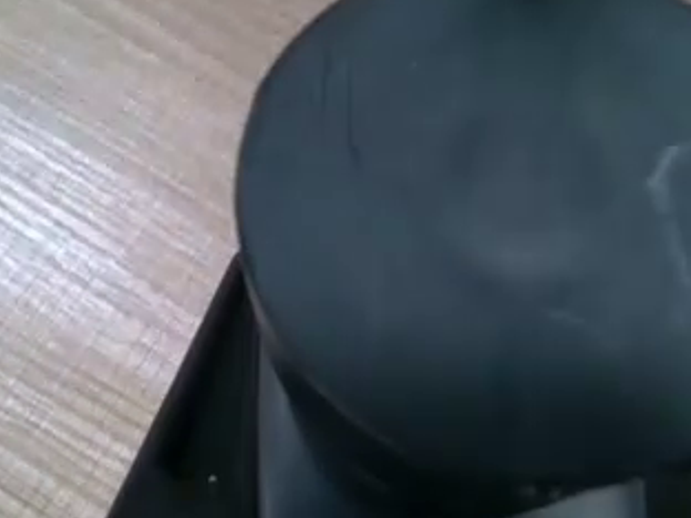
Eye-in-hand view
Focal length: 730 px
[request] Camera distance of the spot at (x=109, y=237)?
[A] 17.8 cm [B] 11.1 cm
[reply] [A]
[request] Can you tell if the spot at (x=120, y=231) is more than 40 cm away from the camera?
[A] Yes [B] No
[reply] [B]
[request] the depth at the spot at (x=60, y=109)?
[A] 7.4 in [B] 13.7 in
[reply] [A]
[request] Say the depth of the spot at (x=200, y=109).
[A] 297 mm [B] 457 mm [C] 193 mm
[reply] [C]
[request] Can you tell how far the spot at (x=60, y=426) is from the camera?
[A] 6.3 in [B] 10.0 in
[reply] [A]
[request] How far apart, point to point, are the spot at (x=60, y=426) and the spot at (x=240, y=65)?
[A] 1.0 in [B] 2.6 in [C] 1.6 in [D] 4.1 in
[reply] [D]
